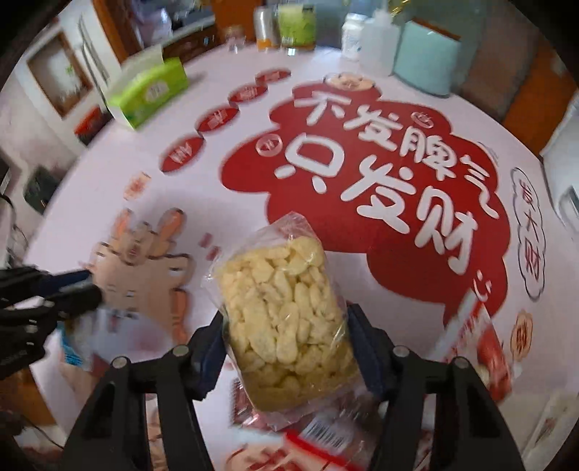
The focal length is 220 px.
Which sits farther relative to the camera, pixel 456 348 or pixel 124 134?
pixel 124 134

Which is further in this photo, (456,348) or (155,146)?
(155,146)

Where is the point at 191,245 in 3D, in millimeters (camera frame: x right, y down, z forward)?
(-83, -4, 174)

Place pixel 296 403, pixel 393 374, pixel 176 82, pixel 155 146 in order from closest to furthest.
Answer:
pixel 393 374
pixel 296 403
pixel 155 146
pixel 176 82

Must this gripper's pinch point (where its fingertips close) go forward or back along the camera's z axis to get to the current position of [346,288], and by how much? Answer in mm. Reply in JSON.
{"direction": "forward", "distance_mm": 24}

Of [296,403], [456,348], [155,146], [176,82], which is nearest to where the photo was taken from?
[296,403]

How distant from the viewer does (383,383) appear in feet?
0.200

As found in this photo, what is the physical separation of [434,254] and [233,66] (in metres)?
0.446

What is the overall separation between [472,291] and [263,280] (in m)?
0.178

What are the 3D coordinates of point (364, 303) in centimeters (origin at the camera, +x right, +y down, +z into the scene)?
(5.3, 3.8, 14.9)

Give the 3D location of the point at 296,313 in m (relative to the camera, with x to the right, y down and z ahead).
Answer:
(0.003, 0.029, 0.096)

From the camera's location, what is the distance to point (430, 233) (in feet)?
0.535

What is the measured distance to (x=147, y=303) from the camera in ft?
0.519

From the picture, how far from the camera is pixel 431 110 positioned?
0.229 m

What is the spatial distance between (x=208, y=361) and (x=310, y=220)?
0.424 feet

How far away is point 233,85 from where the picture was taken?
0.270m

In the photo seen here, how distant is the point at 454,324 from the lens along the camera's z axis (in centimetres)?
13.5

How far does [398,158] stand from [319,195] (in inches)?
3.93

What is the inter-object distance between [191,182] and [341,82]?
25.9 cm

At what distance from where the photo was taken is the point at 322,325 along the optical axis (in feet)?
0.314

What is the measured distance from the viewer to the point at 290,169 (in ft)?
0.638

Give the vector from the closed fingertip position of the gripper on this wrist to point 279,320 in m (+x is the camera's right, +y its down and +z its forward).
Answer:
(-0.006, -0.005, -0.034)

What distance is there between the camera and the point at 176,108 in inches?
10.32

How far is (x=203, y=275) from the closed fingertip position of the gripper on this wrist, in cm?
7.9

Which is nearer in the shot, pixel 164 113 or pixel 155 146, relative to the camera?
pixel 155 146

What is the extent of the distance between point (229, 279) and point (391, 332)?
0.117 m

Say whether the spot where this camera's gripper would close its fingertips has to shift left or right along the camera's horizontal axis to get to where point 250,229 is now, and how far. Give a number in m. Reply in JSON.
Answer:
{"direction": "left", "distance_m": 0.033}
